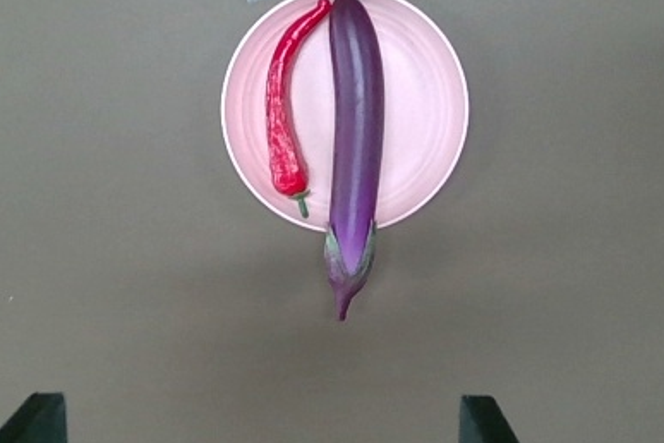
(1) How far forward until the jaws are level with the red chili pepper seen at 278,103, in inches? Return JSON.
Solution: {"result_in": 15}
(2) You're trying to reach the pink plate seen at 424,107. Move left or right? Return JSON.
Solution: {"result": "right"}
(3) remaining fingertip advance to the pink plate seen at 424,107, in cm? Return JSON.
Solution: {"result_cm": 39}
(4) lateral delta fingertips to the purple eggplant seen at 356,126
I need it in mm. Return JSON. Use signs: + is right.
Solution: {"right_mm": 47}
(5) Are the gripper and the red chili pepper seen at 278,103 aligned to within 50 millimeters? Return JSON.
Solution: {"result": false}
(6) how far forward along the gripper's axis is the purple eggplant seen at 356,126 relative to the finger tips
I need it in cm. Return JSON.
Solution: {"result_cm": 36}
